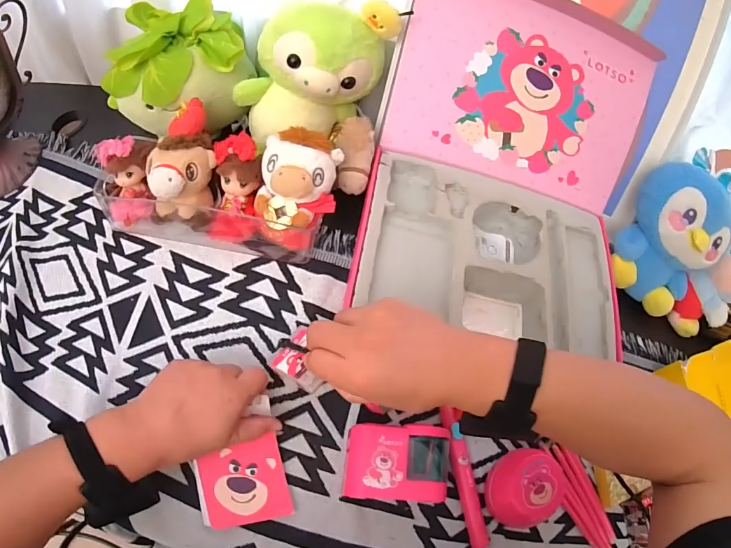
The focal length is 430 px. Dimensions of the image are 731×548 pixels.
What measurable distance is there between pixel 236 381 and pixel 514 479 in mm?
272

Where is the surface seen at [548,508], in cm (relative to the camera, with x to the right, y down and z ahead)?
(18.1, 22.0, 34.3)

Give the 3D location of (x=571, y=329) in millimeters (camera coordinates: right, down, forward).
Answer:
(228, 58, 434)

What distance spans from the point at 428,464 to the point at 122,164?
0.45 metres

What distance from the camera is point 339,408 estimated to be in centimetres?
41.2

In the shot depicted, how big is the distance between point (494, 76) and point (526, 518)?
469 mm

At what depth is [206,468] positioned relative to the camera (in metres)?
0.34

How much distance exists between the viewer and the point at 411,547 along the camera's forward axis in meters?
0.36

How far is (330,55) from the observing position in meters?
0.41

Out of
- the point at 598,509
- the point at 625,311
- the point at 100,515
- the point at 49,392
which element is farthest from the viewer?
the point at 625,311

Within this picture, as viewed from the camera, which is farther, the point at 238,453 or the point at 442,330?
the point at 238,453

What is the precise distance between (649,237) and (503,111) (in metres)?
0.26

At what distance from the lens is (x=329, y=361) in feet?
1.02

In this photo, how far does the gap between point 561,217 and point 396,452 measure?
356 millimetres

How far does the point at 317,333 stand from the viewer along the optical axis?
33.3 cm

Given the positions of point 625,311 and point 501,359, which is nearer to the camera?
point 501,359

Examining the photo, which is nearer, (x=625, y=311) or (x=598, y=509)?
(x=598, y=509)

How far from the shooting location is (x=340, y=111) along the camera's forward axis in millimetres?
516

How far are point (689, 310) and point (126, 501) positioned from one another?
74.0cm

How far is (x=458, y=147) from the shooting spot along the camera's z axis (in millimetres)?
496

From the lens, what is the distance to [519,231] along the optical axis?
52.3 centimetres

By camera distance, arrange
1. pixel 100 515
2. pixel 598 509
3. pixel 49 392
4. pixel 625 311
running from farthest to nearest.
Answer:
pixel 625 311 > pixel 598 509 > pixel 49 392 > pixel 100 515

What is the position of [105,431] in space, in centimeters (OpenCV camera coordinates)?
(-19.3, 11.7, 26.3)
